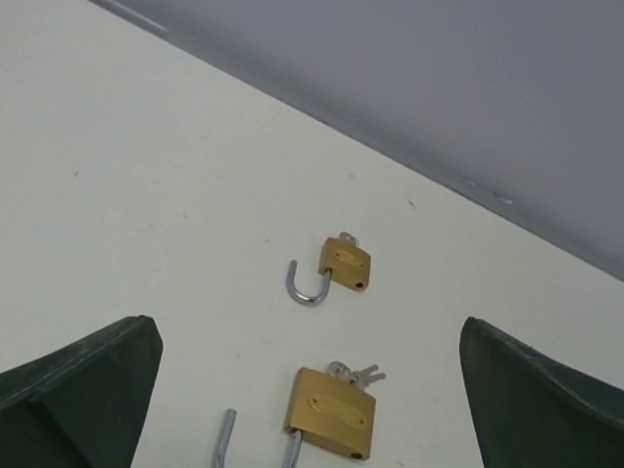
What's the range from the camera to the key at x=359, y=376? Round it.
=> 42 centimeters
I want to know how far the larger padlock at x=331, y=414 is from the key at x=359, y=376. Round it.
=> 6 centimeters
In this image, is the smaller padlock at x=347, y=260 over 100 centimeters away from the camera? Answer yes or no.
=> no
What's the range from the camera to point x=63, y=265? Round it.
=> 36 centimeters
Going by depth from the camera, is point x=11, y=303 the nearer one relative to point x=120, y=8? Answer yes or no.
=> yes
How far off is point x=11, y=303 from the smaller padlock at x=347, y=260? Round it.
=> 28 centimeters
Depth reading at the larger padlock at x=331, y=414? Round it.
=> 37 centimeters
What is the depth value of point x=247, y=414? Round it.
=> 36 centimeters
